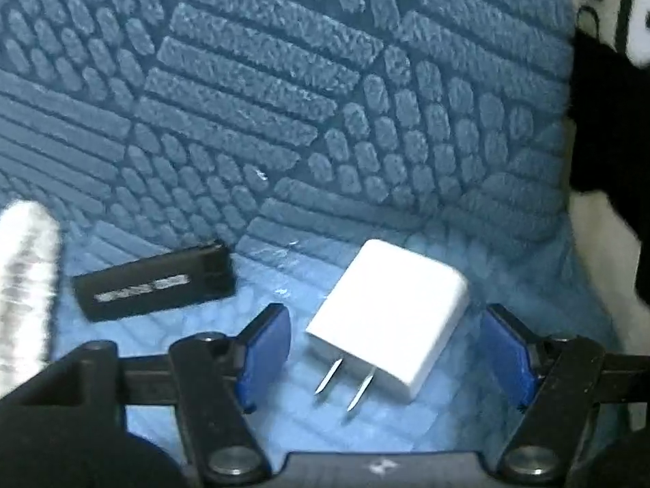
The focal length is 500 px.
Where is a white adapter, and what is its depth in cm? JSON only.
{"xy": [390, 314], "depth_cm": 16.6}
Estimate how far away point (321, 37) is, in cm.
13.9
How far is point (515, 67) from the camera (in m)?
0.14
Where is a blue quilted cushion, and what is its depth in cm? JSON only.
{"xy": [268, 12], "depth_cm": 13.2}
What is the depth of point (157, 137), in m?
0.16
